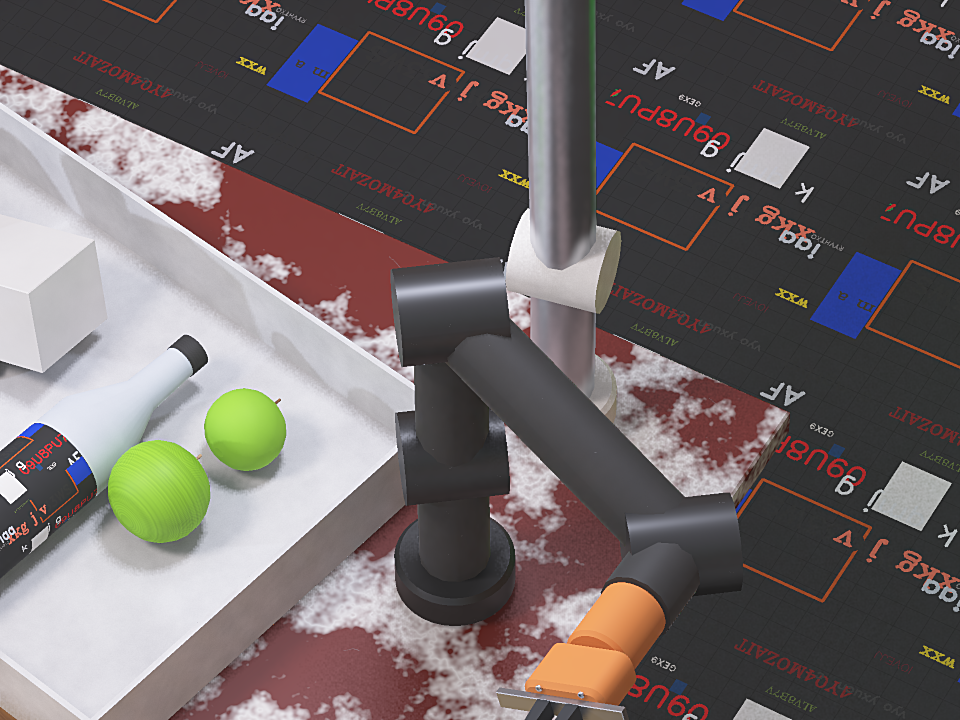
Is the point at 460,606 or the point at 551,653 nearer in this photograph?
the point at 551,653

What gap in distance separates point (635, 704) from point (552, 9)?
1.130 m

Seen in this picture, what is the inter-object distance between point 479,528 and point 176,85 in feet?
4.474

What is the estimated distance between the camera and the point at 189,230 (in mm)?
3399

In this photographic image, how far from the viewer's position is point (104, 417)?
10.413 feet

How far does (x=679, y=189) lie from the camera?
13.899 feet

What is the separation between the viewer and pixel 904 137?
4.280 meters

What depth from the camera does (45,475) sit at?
3.141 metres

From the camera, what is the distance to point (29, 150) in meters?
3.396

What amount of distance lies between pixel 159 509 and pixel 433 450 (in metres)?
0.257

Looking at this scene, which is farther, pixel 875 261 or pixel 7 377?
pixel 875 261

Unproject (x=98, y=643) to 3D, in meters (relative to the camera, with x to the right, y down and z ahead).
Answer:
(-0.295, 0.220, 3.125)

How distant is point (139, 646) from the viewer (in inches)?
122.96

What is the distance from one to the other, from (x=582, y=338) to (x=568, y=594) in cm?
20.1

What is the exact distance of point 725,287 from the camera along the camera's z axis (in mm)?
4150

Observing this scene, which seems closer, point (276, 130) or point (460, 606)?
point (460, 606)

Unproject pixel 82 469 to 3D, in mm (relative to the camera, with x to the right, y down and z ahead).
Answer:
(-311, 86, 3157)
